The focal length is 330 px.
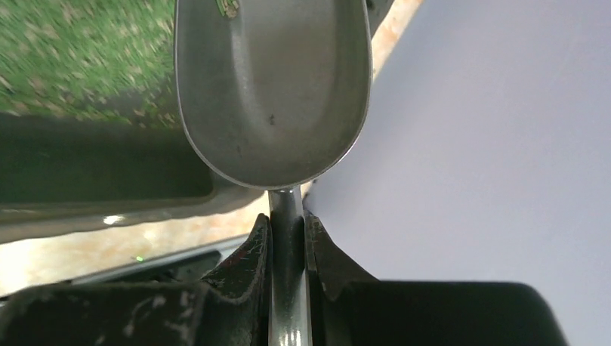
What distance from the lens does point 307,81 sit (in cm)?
14.3

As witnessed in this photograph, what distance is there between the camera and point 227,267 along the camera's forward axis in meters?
0.087

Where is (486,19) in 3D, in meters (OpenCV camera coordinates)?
(0.236, -0.201, 0.425)

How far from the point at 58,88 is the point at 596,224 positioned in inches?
20.64

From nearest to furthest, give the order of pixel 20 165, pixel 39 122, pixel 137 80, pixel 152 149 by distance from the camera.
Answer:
1. pixel 20 165
2. pixel 39 122
3. pixel 137 80
4. pixel 152 149

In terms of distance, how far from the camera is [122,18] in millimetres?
186

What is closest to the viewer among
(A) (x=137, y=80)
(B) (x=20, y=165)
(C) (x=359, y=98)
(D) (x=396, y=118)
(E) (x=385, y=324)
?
(E) (x=385, y=324)

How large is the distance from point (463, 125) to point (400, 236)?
189mm

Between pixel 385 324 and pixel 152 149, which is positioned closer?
pixel 385 324

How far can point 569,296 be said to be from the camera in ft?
1.278

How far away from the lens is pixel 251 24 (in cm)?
14.6

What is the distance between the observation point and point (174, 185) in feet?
0.716

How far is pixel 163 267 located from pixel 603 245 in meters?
0.506

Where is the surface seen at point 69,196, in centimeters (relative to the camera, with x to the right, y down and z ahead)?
(-11.9, 1.2, 16.1)

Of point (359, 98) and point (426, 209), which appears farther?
point (426, 209)

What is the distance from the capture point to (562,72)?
38.2 centimetres

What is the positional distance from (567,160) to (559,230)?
0.085 meters

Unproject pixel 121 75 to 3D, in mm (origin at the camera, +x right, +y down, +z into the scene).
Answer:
(-118, -63, 209)

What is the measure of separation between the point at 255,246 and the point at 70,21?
0.534 ft

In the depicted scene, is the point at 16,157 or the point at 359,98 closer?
the point at 359,98

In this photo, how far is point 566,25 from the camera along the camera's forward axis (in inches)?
14.85

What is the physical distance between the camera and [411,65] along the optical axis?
48.1 centimetres

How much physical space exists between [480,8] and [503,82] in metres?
0.103
